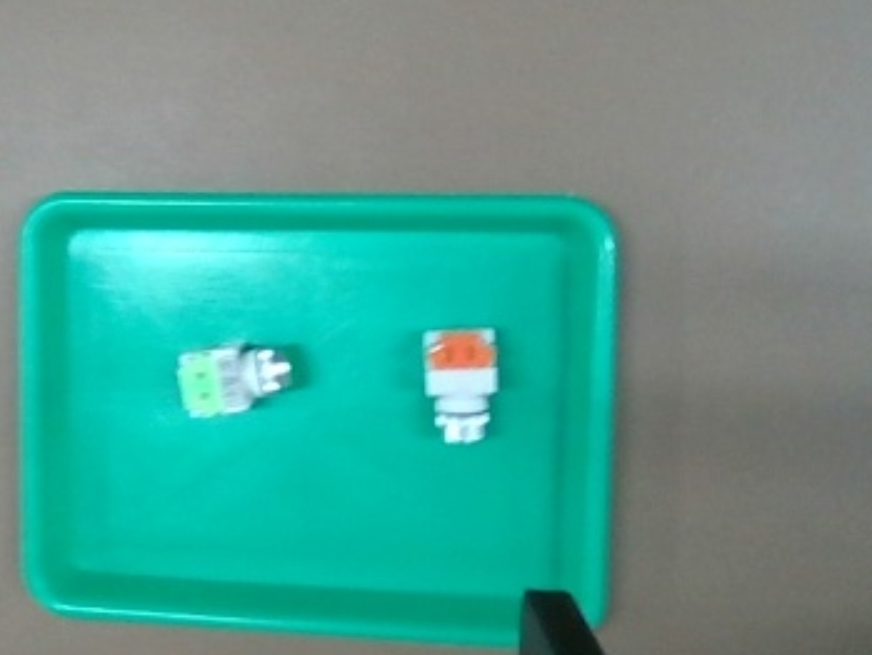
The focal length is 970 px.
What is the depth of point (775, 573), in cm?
54.4
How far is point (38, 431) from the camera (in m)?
0.58
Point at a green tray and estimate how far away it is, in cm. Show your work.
Pixel: (321, 508)
Edges: (24, 415), (611, 422)
Apparent size = sqrt((611 - 24)**2 + (422 - 415)**2) = 587 px
Real size ~ 33.7 cm
Distance = focal length * real size / apparent size = 970 * 33.7 / 587 = 55.7 cm
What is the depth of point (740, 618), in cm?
54.8
